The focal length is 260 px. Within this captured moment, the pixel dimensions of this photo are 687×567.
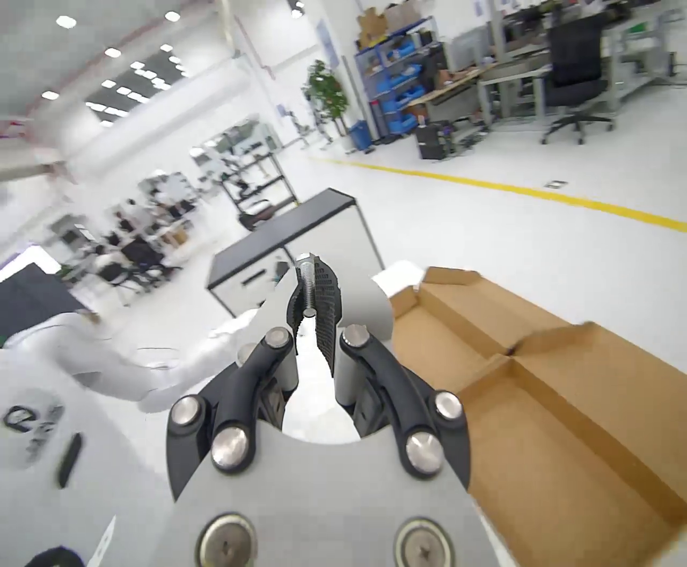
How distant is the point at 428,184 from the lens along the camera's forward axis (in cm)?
317.0

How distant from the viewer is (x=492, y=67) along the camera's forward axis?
3.245m

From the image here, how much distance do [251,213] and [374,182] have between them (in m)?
2.055

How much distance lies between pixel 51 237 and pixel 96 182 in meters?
1.292

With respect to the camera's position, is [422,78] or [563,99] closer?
[563,99]

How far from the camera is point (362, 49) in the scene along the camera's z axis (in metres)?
4.563

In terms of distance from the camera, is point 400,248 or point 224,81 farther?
point 224,81

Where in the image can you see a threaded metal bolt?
[305, 285]

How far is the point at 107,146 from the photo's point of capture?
4.729 metres

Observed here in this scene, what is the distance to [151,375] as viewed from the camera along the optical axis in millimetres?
605

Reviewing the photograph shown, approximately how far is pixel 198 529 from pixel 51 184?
7028 mm

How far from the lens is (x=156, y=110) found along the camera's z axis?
478.1cm

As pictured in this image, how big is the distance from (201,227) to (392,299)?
498.9cm

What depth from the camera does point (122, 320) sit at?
4.035m

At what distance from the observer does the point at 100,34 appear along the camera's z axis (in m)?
3.517

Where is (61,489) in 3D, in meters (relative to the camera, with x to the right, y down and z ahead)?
(-0.309, 0.250, 0.270)

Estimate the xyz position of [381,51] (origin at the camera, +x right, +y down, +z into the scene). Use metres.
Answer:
(0.971, -4.013, 4.378)

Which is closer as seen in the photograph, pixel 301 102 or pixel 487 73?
pixel 487 73
